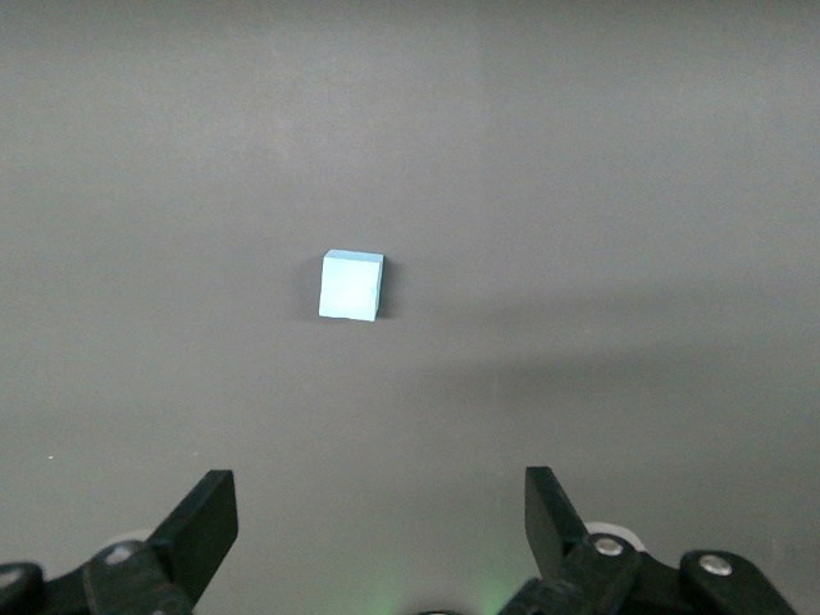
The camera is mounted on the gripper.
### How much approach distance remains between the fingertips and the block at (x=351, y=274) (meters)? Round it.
0.35 meters

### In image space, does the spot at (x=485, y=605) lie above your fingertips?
Nope

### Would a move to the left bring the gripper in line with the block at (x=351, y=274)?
Yep

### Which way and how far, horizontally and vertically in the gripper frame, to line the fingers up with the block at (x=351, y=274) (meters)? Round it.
Left by 0.05 meters, up by 0.07 meters

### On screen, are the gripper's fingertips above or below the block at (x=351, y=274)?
Below

